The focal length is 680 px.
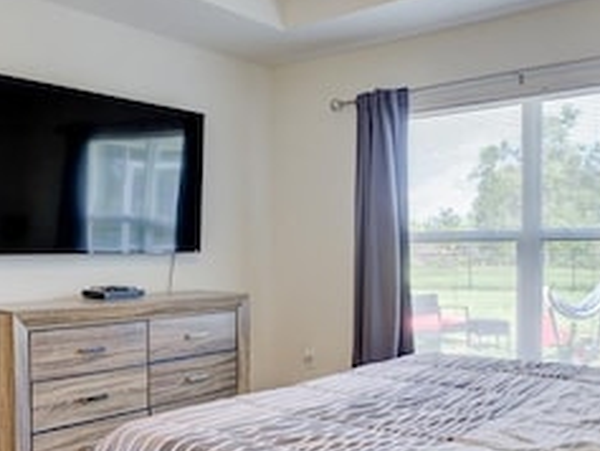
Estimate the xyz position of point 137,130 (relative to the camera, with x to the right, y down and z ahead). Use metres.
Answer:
(-0.91, -0.52, 3.81)

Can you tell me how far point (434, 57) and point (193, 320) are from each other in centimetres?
206

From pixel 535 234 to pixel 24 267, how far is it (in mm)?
2704

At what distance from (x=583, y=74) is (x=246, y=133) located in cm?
212

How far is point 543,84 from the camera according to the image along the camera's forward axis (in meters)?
3.66

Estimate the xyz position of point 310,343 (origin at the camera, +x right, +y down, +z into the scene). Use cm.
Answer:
(6, 81, 459)

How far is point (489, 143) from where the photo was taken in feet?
12.9

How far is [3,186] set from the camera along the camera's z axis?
322cm

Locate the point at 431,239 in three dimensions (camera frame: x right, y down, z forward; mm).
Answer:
(782, 95, 4133)

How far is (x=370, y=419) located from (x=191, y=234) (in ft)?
8.02

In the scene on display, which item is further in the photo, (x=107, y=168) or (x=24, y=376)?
(x=107, y=168)

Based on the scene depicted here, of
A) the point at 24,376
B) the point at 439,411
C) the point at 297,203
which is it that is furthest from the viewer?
the point at 297,203

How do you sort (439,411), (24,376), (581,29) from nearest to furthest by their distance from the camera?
(439,411) < (24,376) < (581,29)

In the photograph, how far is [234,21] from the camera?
3.83m

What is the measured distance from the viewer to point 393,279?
406 cm

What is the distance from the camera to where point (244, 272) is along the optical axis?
15.3ft

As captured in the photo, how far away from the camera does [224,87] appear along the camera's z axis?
4.52m

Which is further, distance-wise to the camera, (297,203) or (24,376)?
(297,203)

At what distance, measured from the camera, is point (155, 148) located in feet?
12.9

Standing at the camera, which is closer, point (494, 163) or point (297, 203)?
point (494, 163)

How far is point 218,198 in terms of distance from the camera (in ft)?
14.7

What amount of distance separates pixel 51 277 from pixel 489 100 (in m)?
2.56

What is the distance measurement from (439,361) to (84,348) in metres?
1.59
